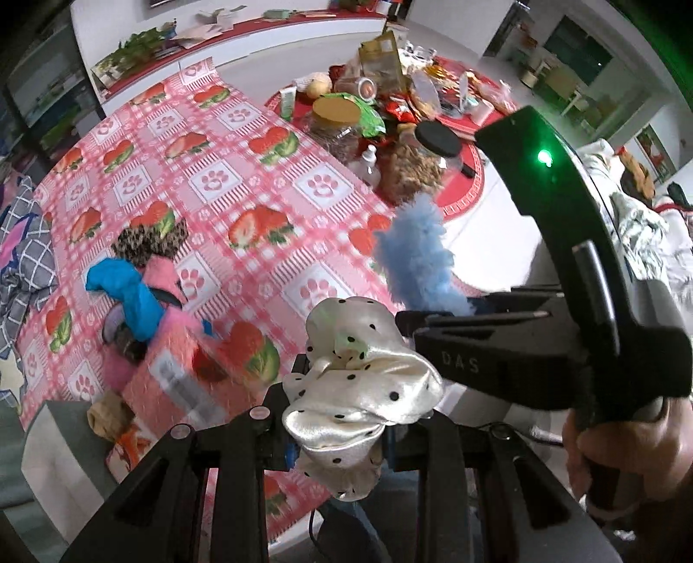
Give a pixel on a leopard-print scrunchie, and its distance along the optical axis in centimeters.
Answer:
(149, 240), 26.1 centimeters

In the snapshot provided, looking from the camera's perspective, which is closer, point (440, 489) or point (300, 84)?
point (440, 489)

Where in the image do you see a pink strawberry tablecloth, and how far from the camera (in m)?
(242, 173), 0.375 m

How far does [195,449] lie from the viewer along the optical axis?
0.203 feet

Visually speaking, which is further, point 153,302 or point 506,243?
point 506,243

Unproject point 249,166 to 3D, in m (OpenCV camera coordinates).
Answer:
(-0.148, -0.207, 0.380)

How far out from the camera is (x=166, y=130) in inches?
15.02

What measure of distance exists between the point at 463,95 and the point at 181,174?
89.3 cm

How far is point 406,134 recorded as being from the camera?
0.580 m

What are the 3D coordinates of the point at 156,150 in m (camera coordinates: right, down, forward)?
(-0.354, -0.277, 0.365)

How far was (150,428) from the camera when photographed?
0.434ft

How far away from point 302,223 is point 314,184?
0.246 ft

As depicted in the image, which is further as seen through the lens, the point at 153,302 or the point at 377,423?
the point at 153,302

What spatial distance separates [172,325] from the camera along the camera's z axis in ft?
0.710

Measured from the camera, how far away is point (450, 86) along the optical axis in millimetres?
798

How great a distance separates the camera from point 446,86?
782 mm

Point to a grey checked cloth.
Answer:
(25, 255)

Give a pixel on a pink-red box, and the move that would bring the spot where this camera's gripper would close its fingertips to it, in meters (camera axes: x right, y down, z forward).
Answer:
(182, 373), offset (-0.104, 0.017, 0.018)

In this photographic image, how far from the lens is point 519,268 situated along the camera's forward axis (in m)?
0.871

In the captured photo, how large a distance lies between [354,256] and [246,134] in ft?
1.014

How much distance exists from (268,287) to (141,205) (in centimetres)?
27.3
